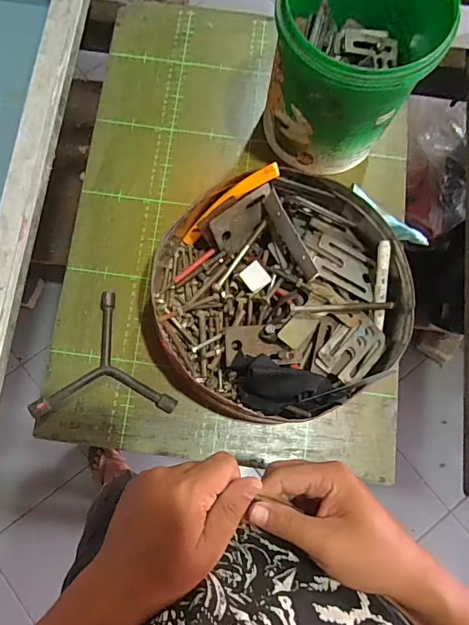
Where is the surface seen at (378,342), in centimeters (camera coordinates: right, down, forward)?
(15.3, 3.6, 48.2)

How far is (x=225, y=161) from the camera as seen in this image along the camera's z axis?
1.872ft

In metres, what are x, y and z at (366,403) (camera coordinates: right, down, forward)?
(0.146, 0.106, 0.496)

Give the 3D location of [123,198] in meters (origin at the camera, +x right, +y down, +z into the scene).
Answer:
(-0.140, -0.138, 0.538)

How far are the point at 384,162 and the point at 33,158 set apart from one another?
16.78 inches

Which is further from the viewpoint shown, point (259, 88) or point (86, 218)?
point (259, 88)

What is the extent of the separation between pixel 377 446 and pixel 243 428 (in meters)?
0.148

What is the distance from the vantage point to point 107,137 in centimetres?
55.6

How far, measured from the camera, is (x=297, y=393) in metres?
0.428

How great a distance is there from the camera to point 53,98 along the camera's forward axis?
1.750 ft

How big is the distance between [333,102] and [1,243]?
0.378 meters

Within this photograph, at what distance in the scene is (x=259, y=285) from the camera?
473mm

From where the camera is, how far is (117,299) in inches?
19.60

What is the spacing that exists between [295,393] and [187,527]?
8.14 inches

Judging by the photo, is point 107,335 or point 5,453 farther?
point 5,453

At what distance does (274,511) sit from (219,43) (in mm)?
593

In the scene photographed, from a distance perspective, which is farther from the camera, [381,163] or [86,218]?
[381,163]

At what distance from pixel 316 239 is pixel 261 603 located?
14.38 inches

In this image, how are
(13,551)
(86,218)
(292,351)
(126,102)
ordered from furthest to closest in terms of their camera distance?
(13,551)
(126,102)
(86,218)
(292,351)

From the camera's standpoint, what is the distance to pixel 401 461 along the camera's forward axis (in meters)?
1.397

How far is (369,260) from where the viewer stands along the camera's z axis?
51.2 centimetres

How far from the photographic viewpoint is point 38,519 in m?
1.188

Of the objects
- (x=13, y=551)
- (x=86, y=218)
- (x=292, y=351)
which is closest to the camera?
(x=292, y=351)
